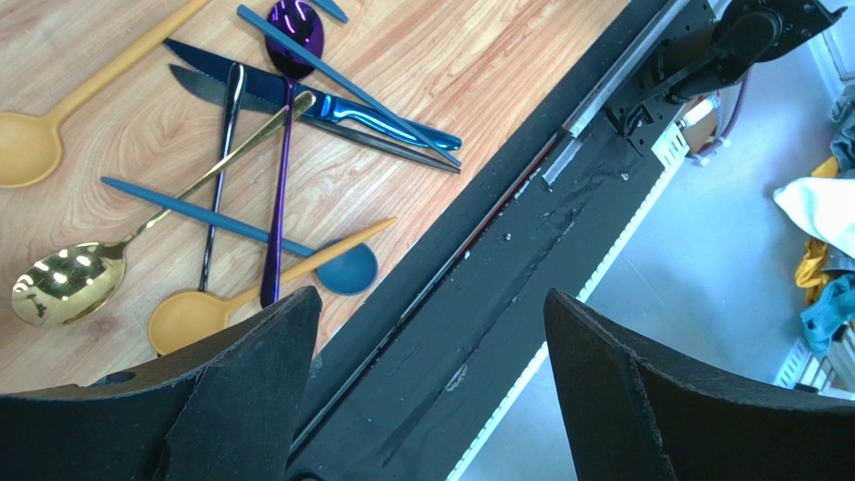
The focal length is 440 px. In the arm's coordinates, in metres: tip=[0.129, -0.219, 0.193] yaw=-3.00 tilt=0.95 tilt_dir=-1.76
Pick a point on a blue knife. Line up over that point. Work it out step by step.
Blue knife: pixel (334, 109)
Spot straight below the gripper: (330, 271)
Gap right in the image ≈ 0.003 m
Gap up in the image ≈ 0.117 m
Image right, in the arm's axes = (cos(yaw), sin(yaw)) = (cos(-3.00), sin(-3.00)) = (-0.990, -0.141)
Image up, in the arm's axes = (-sin(yaw), cos(yaw)) = (0.141, -0.990)
Move = gap right × image right + gap up × image up = 0.003 × (-0.990, -0.141) + 0.117 × (0.141, -0.990) = (0.014, -0.116) m
Goal = tip + move = (0.129, -0.219) + (0.014, -0.116) = (0.143, -0.335) m
Length of the move = √(0.014² + (-0.116)²) = 0.117 m
Lined up before the move (within 0.02 m)? 0.117 ≥ 0.02, so no
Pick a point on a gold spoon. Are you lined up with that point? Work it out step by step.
Gold spoon: pixel (69, 282)
Spot straight below the gripper: (330, 271)
Gap right in the image ≈ -0.145 m
Gap up in the image ≈ -0.003 m
Image right, in the arm's axes = (cos(yaw), sin(yaw)) = (cos(-3.00), sin(-3.00)) = (-0.990, -0.141)
Image up, in the arm's axes = (-sin(yaw), cos(yaw)) = (0.141, -0.990)
Move = gap right × image right + gap up × image up = -0.145 × (-0.990, -0.141) + (-0.003) × (0.141, -0.990) = (0.143, 0.023) m
Goal = tip + move = (0.129, -0.219) + (0.143, 0.023) = (0.272, -0.196) m
Length of the move = √(0.143² + 0.023²) = 0.145 m
Lined up (within 0.02 m)? 0.145 ≥ 0.02, so no
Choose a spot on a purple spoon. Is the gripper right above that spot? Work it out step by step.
Purple spoon: pixel (301, 31)
Spot straight below the gripper: (330, 271)
Gap right in the image ≈ -0.023 m
Gap up in the image ≈ 0.165 m
Image right, in the arm's axes = (cos(yaw), sin(yaw)) = (cos(-3.00), sin(-3.00)) = (-0.990, -0.141)
Image up, in the arm's axes = (-sin(yaw), cos(yaw)) = (0.141, -0.990)
Move = gap right × image right + gap up × image up = -0.023 × (-0.990, -0.141) + 0.165 × (0.141, -0.990) = (0.046, -0.160) m
Goal = tip + move = (0.129, -0.219) + (0.046, -0.160) = (0.175, -0.379) m
Length of the move = √(0.046² + (-0.160)²) = 0.166 m
Lined up (within 0.02 m)? 0.166 ≥ 0.02, so no
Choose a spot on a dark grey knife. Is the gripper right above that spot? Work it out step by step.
Dark grey knife: pixel (206, 89)
Spot straight below the gripper: (330, 271)
Gap right in the image ≈ -0.081 m
Gap up in the image ≈ 0.120 m
Image right, in the arm's axes = (cos(yaw), sin(yaw)) = (cos(-3.00), sin(-3.00)) = (-0.990, -0.141)
Image up, in the arm's axes = (-sin(yaw), cos(yaw)) = (0.141, -0.990)
Move = gap right × image right + gap up × image up = -0.081 × (-0.990, -0.141) + 0.120 × (0.141, -0.990) = (0.097, -0.107) m
Goal = tip + move = (0.129, -0.219) + (0.097, -0.107) = (0.226, -0.326) m
Length of the move = √(0.097² + (-0.107)²) = 0.144 m
Lined up (within 0.02 m)? 0.144 ≥ 0.02, so no
